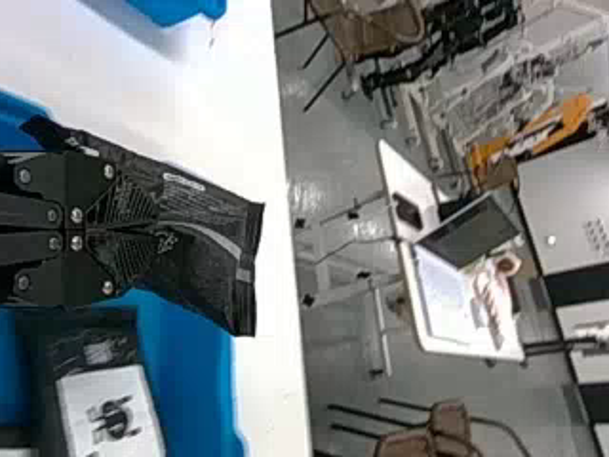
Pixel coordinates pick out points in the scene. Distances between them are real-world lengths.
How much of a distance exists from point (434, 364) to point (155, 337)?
2923 mm

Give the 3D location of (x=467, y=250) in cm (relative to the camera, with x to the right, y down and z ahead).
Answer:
(48.8, 6.6, 126.2)

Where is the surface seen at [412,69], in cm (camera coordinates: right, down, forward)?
(81.9, -122.0, 318.4)

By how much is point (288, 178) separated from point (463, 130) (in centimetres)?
392.7

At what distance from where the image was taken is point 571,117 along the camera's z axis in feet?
17.993

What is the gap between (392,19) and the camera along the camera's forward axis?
2.146 metres

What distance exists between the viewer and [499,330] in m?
1.578

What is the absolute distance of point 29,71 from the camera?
0.327m

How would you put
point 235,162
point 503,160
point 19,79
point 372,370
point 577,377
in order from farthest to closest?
1. point 577,377
2. point 503,160
3. point 372,370
4. point 235,162
5. point 19,79

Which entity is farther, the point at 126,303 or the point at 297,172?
the point at 297,172

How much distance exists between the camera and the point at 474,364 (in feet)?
12.104

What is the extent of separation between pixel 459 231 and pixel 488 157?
5.657 m

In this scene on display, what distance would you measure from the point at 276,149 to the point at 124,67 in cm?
24.6

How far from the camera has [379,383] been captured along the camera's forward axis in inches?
86.84

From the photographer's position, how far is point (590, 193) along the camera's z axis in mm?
8379

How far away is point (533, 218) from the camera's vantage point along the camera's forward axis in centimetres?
892.1

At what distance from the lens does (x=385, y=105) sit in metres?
3.593

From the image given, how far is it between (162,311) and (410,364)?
2.492 metres

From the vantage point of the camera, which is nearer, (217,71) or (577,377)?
(217,71)

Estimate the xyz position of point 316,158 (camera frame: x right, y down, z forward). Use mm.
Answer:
(68, -406, 2418)

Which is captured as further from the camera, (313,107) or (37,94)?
(313,107)

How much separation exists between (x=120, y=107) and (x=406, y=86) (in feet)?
14.354

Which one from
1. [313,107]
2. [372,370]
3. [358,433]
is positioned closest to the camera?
[358,433]
